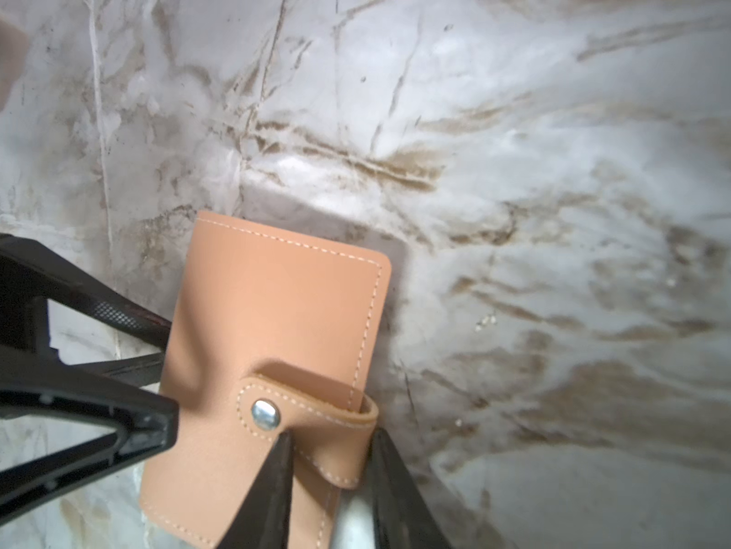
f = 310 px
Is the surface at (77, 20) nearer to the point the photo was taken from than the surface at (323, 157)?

no

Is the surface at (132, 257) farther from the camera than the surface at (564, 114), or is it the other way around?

the surface at (132, 257)

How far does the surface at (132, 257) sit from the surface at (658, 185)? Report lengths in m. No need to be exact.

0.20 metres

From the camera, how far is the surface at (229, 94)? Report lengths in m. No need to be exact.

0.13 metres

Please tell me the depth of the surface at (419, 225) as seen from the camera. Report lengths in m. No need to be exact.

0.10 metres

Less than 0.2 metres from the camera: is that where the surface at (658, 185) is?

yes

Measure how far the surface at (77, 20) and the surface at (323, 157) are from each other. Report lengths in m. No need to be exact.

0.23 metres

